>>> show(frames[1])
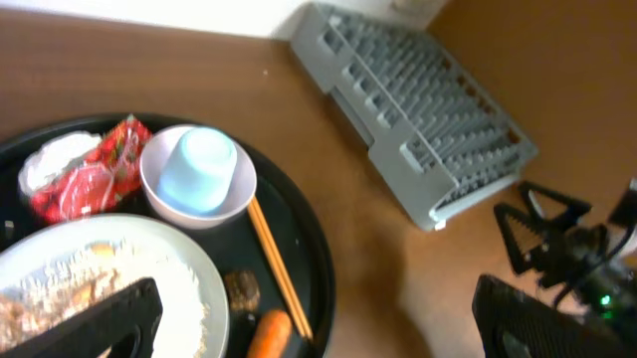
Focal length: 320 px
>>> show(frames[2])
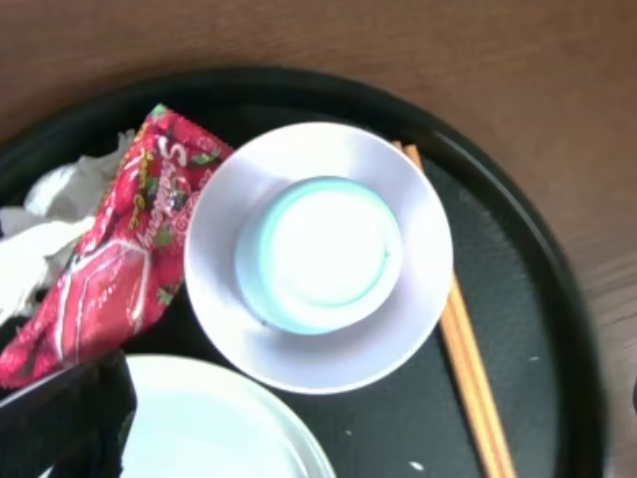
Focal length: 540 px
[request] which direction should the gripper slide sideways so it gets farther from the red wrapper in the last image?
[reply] Right.
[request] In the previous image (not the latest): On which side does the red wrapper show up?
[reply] Left.
